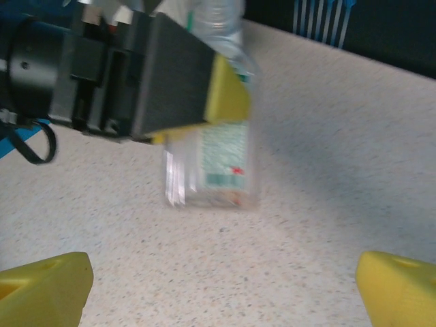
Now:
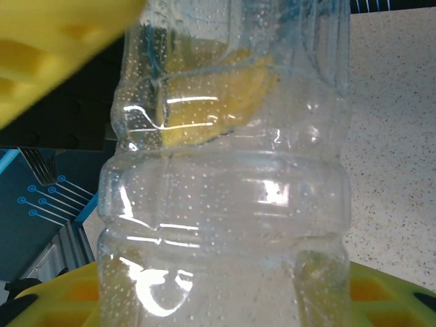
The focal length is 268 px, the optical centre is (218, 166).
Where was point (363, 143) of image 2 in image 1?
[306, 163]
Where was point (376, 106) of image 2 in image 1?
[320, 132]
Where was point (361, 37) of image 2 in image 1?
[315, 65]
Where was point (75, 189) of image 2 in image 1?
out of view
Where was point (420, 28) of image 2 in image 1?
[361, 75]
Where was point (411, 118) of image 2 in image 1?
[346, 151]
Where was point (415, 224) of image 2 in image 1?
[338, 242]
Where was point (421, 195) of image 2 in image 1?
[345, 218]
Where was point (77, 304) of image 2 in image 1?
on the gripper
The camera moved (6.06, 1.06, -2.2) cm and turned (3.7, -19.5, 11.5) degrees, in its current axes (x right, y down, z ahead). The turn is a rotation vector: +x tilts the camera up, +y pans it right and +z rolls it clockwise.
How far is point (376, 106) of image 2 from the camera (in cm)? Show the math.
Match in image 1: (320, 132)
Lens distortion: small
Corrected for the turn = (320, 132) rotated by (-3.7, 19.5, -11.5) degrees = (433, 110)
Parallax in x = 433 − 376 = 57 px
Pixels from centre = 433 − 218 = 215 px
Depth = (focal length × move right − pixels from centre × move ahead) ÷ parallax = (268 × 6.06 − 215 × (-2.2)) ÷ 57 = (1624.08 − (-473)) ÷ 57 = 2097.08 ÷ 57 = 36.8 cm
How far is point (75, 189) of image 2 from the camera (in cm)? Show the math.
Match in image 1: out of view, so can't triangulate
Depth by eye ≈ 70.2 cm
